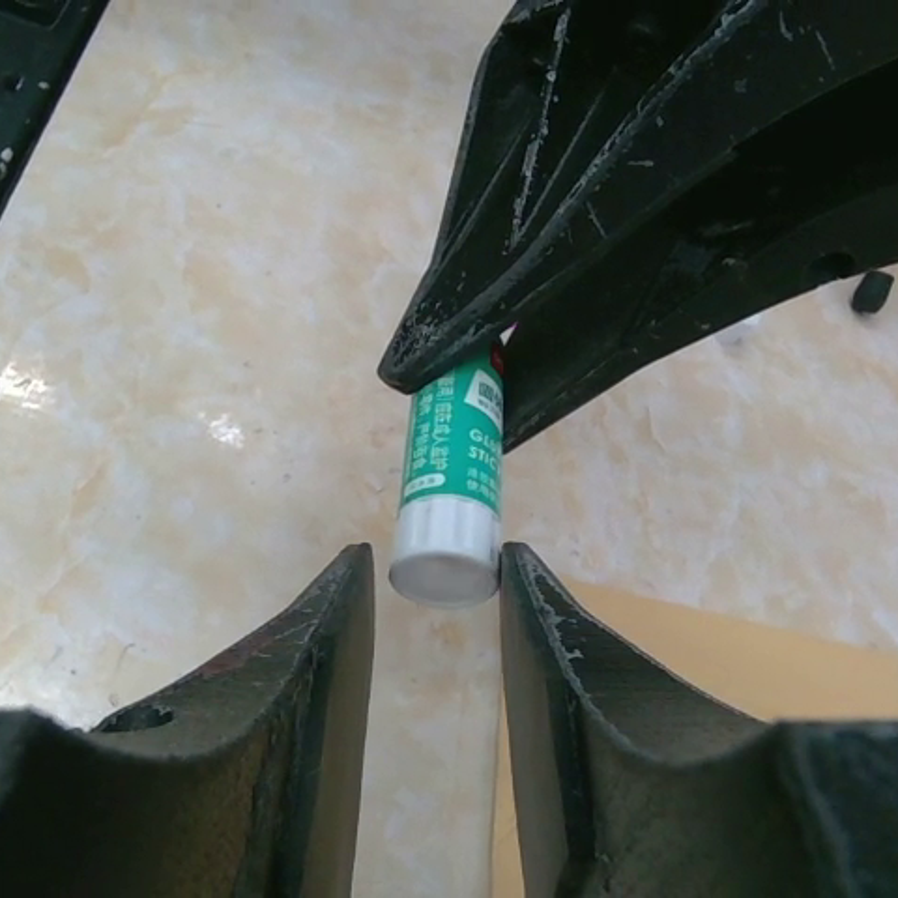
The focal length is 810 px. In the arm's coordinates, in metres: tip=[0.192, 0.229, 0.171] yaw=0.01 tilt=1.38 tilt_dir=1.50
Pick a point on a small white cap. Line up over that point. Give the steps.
Small white cap: at (449, 528)
Where the gripper would land: (437, 565)
Gap right in the picture ≈ -0.003 m
Gap up in the picture ≈ 0.002 m
Picture right, in the arm's axes = (cos(yaw), sin(yaw)) = (cos(0.01), sin(0.01)) = (1.000, 0.010)
Picture up, in the arm's axes = (-sin(yaw), cos(yaw)) = (-0.010, 1.000)
Move = gap right * picture right + gap up * picture up = -0.003 * (1.000, 0.010) + 0.002 * (-0.010, 1.000) = (-0.003, 0.002) m
Goal = tip + move = (0.192, 0.229) + (-0.003, 0.002) = (0.189, 0.231) m
Distance to move = sqrt((-0.003)^2 + 0.002^2) = 0.004 m
Lined up to begin with (within 0.02 m)? 0.004 < 0.02, so yes
